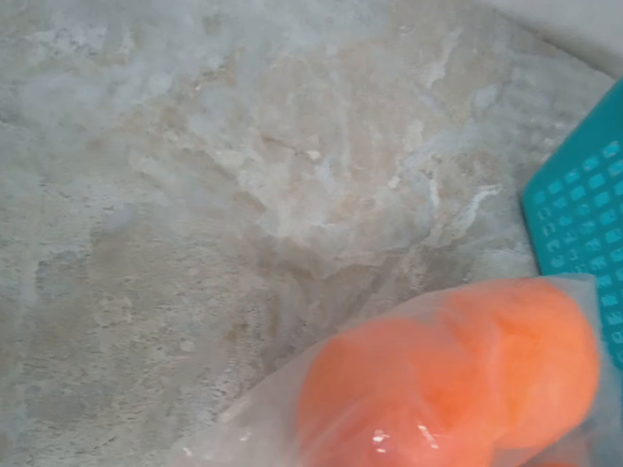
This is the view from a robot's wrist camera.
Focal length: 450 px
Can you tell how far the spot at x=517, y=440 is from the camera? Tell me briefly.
From the lens, the spot at x=517, y=440 is about 16.0 cm away.
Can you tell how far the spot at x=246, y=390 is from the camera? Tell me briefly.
From the lens, the spot at x=246, y=390 is about 18.7 cm away.
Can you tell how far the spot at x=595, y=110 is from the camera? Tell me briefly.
From the lens, the spot at x=595, y=110 is about 26.1 cm away.
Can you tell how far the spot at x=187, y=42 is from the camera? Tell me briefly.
From the lens, the spot at x=187, y=42 is about 23.9 cm away.
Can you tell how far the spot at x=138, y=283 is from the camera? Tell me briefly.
From the lens, the spot at x=138, y=283 is about 18.5 cm away.
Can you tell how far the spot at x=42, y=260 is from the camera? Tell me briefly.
From the lens, the spot at x=42, y=260 is about 17.3 cm away.
